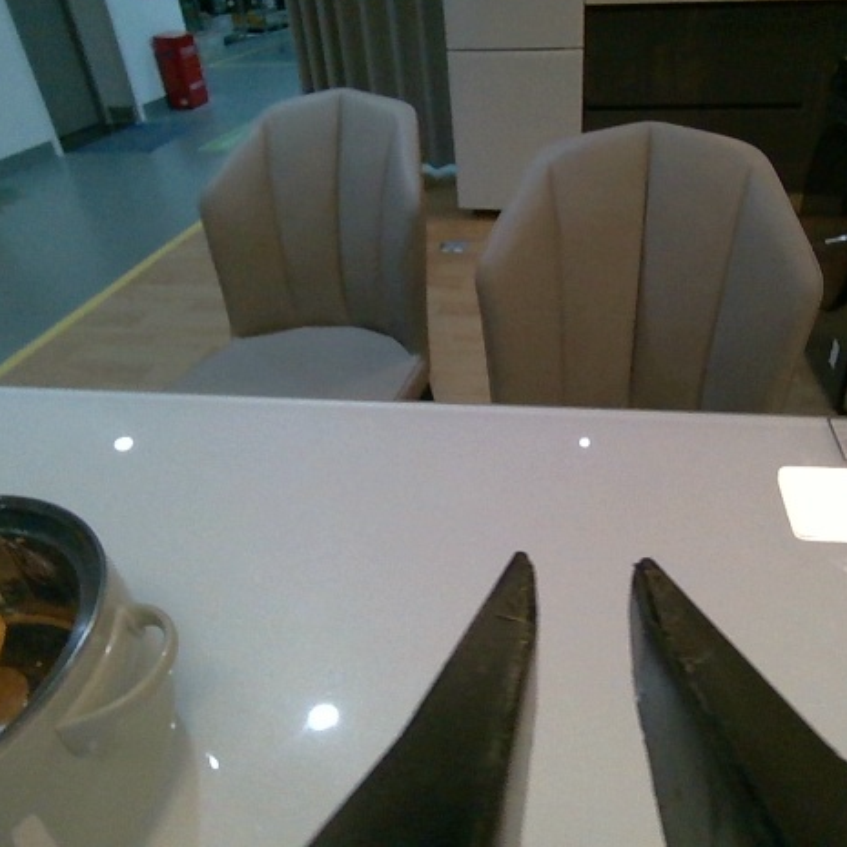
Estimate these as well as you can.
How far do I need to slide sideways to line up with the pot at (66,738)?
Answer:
From here, 21.9 cm to the left.
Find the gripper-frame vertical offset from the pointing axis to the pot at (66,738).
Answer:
I'd say 22.5 cm down.
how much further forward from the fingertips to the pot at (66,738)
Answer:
13.7 cm from the fingertips.
